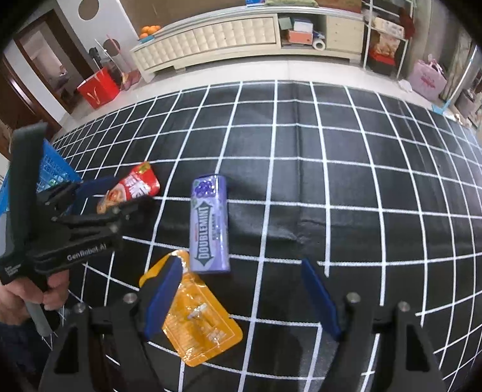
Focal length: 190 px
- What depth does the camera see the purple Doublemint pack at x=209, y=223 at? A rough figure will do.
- The camera is 0.14 m from the purple Doublemint pack at x=209, y=223.
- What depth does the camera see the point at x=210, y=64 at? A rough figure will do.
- The camera is 1.22 m from the point at x=210, y=64.
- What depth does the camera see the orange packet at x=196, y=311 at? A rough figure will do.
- The camera is 0.12 m from the orange packet at x=196, y=311.
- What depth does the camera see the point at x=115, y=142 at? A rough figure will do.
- The camera is 0.26 m from the point at x=115, y=142.
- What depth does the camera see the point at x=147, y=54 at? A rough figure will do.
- The camera is 1.09 m from the point at x=147, y=54.
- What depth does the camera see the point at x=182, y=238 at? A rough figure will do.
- The camera is 0.16 m from the point at x=182, y=238.
